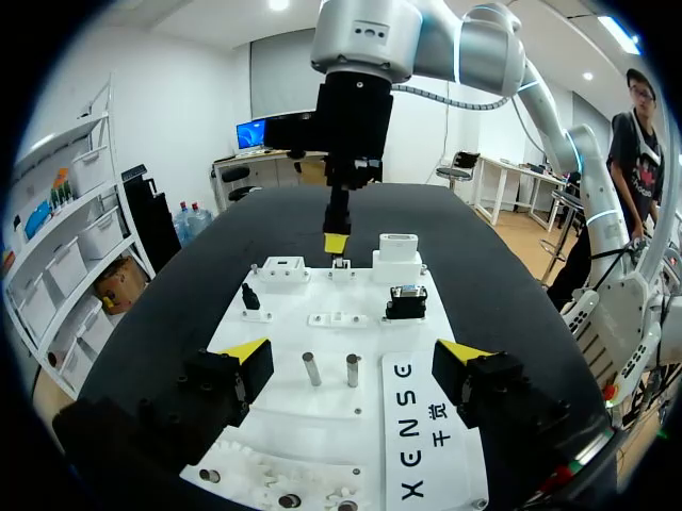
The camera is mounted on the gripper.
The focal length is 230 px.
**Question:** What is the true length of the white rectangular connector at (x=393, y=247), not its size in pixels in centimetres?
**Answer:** 4.5

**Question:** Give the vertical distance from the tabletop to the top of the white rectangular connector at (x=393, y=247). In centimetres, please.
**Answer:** 6.2

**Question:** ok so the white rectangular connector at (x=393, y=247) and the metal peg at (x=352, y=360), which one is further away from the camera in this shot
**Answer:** white rectangular connector

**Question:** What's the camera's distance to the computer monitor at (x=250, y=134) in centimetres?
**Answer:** 248.1

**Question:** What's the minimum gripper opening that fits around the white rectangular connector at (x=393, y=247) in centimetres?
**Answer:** 3.2

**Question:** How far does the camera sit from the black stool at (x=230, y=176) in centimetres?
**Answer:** 188.6

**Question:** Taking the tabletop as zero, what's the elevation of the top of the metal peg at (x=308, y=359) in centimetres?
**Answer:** 5.2

